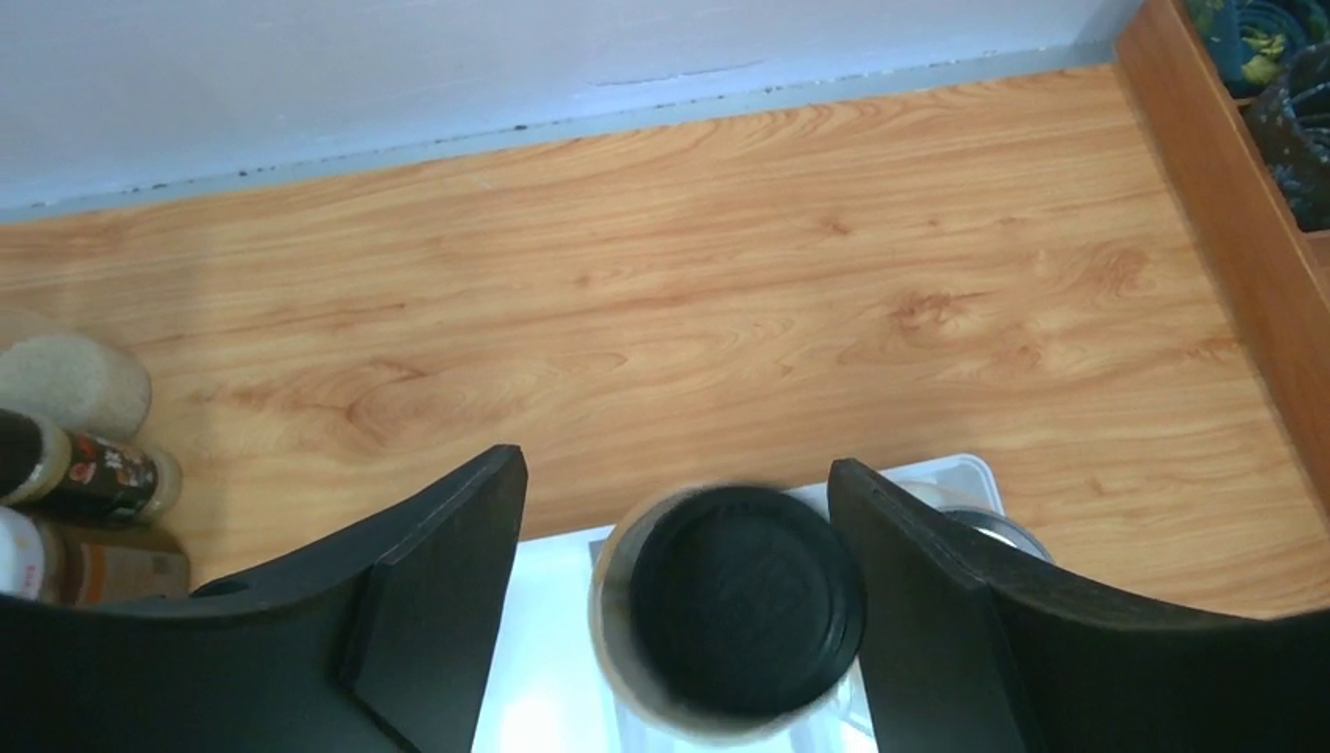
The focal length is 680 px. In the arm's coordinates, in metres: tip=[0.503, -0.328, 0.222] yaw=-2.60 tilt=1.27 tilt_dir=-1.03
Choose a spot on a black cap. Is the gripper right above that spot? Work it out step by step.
Black cap: pixel (745, 587)
Where the gripper would land: (677, 575)
Offset right in the image ≈ 0.011 m
Offset up in the image ≈ -0.031 m
Image right, in the arm's axes = (cos(yaw), sin(yaw)) = (cos(-2.60), sin(-2.60)) = (-0.857, -0.516)
Image up, in the arm's axes = (-sin(yaw), cos(yaw)) = (0.516, -0.857)
Move = offset right * image right + offset up * image up = 0.011 * (-0.857, -0.516) + (-0.031) * (0.516, -0.857) = (-0.025, 0.021) m
Goal = tip + move = (0.503, -0.328) + (-0.025, 0.021) = (0.478, -0.307) m
Distance to move = sqrt((-0.025)^2 + 0.021^2) = 0.033 m
Lined up (within 0.02 m)? 0.033 >= 0.02, so no
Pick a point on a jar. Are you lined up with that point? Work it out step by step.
Jar: pixel (71, 380)
Where the gripper would land: (677, 575)
Offset right in the image ≈ -0.293 m
Offset up in the image ≈ 0.078 m
Image right, in the arm's axes = (cos(yaw), sin(yaw)) = (cos(-2.60), sin(-2.60)) = (-0.857, -0.516)
Image up, in the arm's axes = (-sin(yaw), cos(yaw)) = (0.516, -0.857)
Move = offset right * image right + offset up * image up = -0.293 * (-0.857, -0.516) + 0.078 * (0.516, -0.857) = (0.291, 0.084) m
Goal = tip + move = (0.503, -0.328) + (0.291, 0.084) = (0.794, -0.244) m
Distance to move = sqrt(0.291^2 + 0.084^2) = 0.303 m
Lined up (within 0.02 m)? 0.303 >= 0.02, so no
